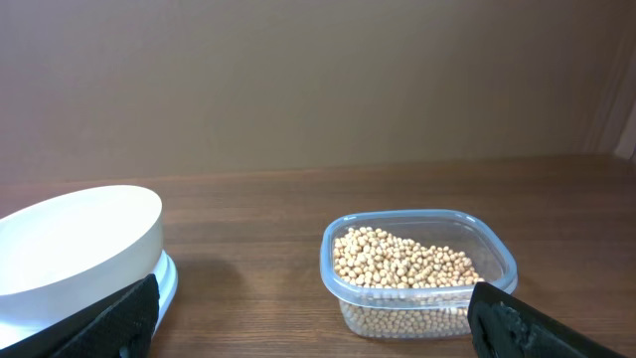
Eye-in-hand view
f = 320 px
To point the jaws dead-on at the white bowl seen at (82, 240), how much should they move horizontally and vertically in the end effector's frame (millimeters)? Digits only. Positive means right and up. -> -265, -144
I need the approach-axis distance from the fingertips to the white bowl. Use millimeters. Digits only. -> 228
